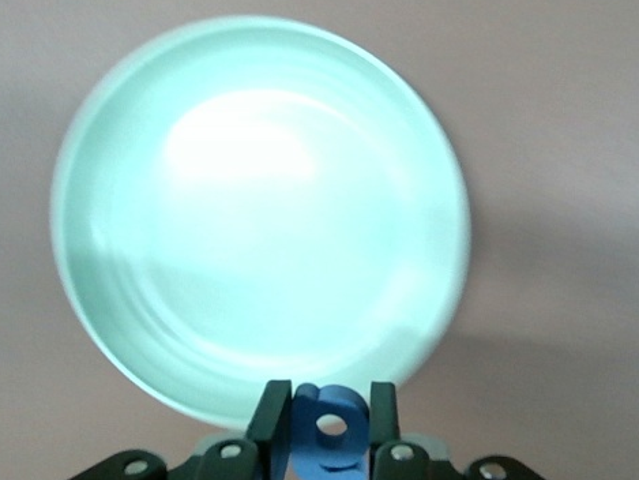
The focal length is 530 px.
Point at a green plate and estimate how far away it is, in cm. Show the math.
Pixel: (263, 221)
Endpoints: (59, 268), (455, 161)
Span in pixels = √((455 - 59)² + (268 - 161)²) = 410 px
Real span ≈ 19.8 cm
Distance = focal length · real span / span in pixels = 530 · 19.8 / 410 = 25.6 cm
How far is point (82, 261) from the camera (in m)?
0.264
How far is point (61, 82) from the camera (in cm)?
27.4
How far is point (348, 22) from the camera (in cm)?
26.6
